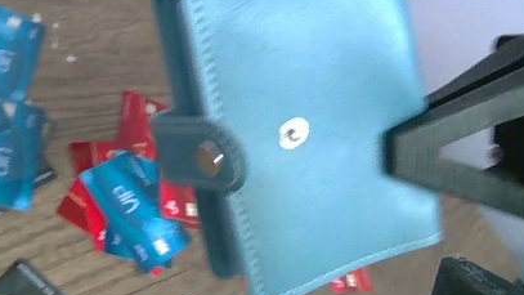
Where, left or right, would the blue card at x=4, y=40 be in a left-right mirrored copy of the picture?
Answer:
Right.
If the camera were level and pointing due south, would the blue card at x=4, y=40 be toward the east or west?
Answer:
East.
